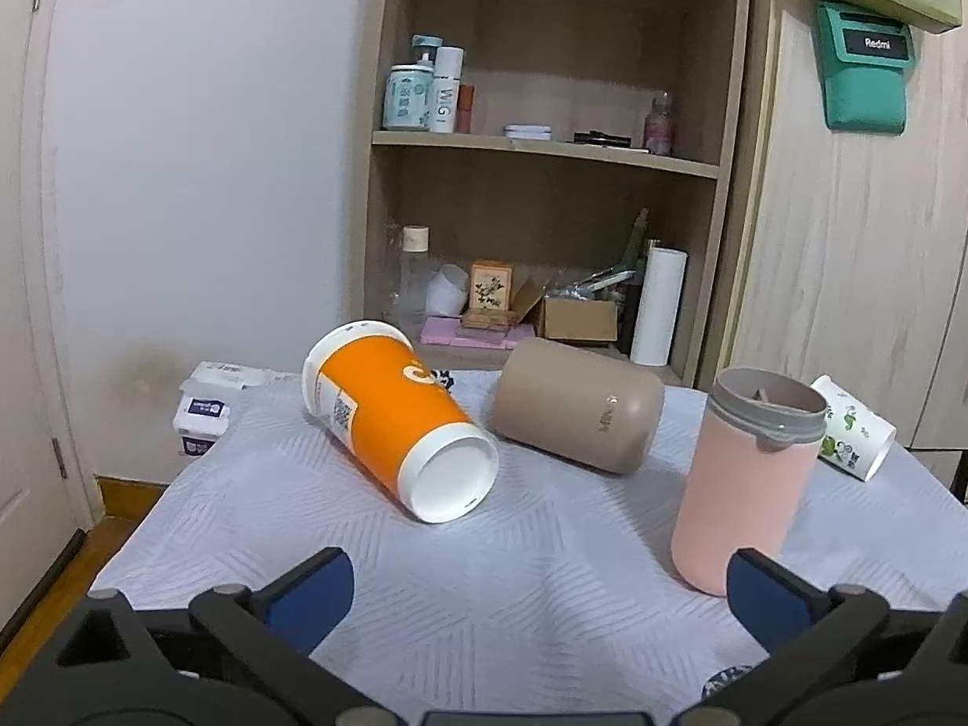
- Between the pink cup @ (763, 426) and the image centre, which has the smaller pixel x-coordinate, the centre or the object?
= the centre
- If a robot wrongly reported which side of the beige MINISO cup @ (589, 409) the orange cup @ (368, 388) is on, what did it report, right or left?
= right
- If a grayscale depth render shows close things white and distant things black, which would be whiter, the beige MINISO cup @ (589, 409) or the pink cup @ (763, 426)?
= the pink cup
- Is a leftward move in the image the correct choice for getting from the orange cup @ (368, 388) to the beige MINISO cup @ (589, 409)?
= no
